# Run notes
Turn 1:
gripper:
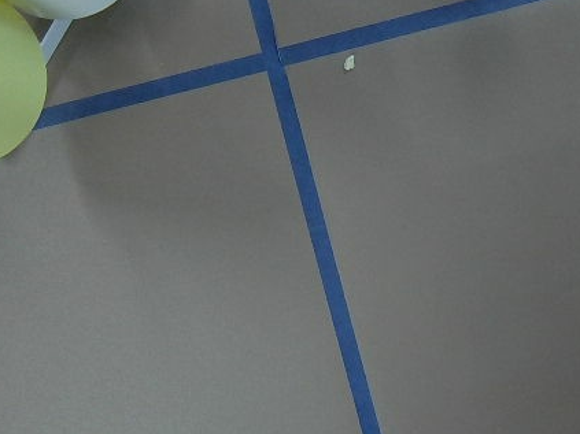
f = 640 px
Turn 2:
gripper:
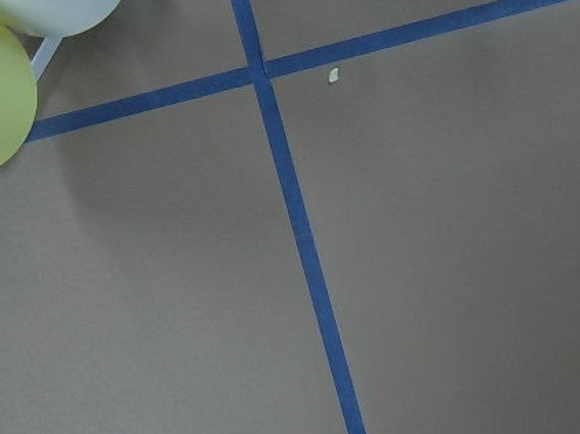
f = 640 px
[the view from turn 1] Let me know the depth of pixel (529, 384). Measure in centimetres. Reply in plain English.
The camera sees pixel (529, 384) at a depth of 34 centimeters.
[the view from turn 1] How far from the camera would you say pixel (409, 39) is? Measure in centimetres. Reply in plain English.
Relative to the camera, pixel (409, 39) sits at a depth of 34 centimeters.
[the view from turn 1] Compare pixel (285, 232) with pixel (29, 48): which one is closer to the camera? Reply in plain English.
From the camera's viewpoint, the closer of pixel (285, 232) and pixel (29, 48) is pixel (29, 48).
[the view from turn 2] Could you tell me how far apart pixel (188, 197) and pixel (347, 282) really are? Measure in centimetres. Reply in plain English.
distance from pixel (188, 197) to pixel (347, 282) is roughly 10 centimeters
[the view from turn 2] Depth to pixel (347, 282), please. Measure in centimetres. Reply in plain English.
Pixel (347, 282) has a depth from the camera of 35 centimeters.
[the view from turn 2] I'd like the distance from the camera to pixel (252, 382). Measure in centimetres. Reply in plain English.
Pixel (252, 382) is at a depth of 35 centimeters.
